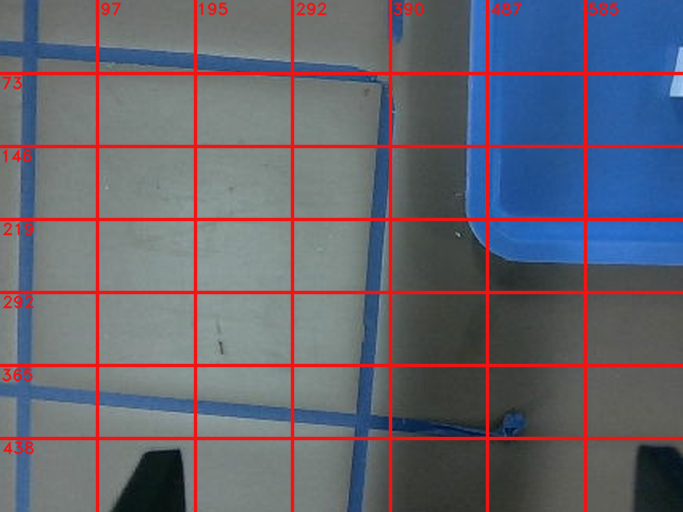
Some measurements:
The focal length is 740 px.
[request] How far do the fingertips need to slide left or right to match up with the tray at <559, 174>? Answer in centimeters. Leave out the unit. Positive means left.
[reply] -12.0
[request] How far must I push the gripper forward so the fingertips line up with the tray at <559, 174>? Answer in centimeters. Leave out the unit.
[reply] 33.5
